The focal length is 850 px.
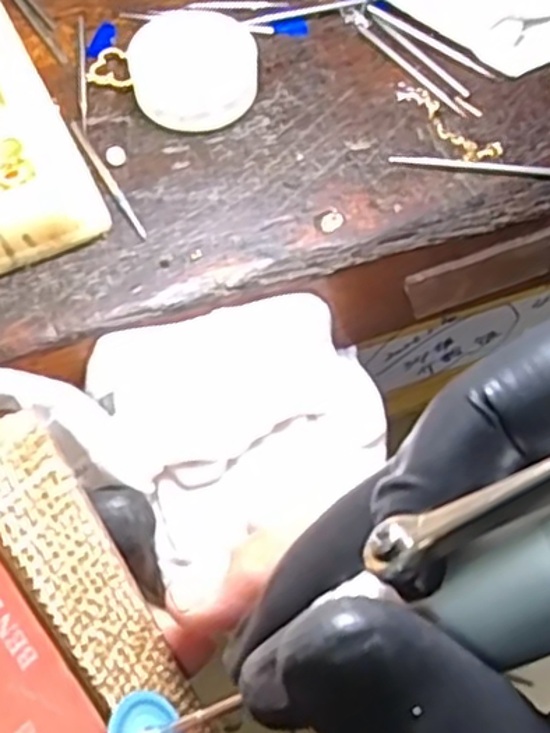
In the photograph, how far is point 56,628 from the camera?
0.153 meters

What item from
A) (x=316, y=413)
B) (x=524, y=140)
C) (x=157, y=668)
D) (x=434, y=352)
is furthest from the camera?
(x=434, y=352)

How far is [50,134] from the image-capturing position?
8.47 inches

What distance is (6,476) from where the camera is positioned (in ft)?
0.485

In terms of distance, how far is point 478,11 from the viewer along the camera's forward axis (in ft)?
0.752

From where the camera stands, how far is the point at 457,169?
21.2 centimetres

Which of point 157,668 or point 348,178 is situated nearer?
point 157,668

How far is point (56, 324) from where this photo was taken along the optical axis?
0.193m

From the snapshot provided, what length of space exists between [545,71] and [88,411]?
0.153 meters

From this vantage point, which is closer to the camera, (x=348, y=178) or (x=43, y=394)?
(x=43, y=394)

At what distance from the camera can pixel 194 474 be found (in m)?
0.188

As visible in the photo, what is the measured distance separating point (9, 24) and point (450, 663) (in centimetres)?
20.7

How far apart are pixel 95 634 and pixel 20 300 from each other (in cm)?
7.8

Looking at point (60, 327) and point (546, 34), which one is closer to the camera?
point (60, 327)

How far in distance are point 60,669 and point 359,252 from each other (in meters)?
0.112

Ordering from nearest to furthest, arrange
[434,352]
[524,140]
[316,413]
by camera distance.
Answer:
[316,413] < [524,140] < [434,352]

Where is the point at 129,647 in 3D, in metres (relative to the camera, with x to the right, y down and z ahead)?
(-0.028, 0.054, 0.167)

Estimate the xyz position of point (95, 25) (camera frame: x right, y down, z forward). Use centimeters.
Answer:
(-5.0, -9.6, 23.9)

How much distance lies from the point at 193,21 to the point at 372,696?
6.90 inches

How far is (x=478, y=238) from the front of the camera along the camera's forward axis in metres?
0.211

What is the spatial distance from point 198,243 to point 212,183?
19mm

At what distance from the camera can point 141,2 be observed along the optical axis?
0.799 ft

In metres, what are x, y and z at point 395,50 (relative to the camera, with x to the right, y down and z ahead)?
(0.034, -0.088, 0.232)
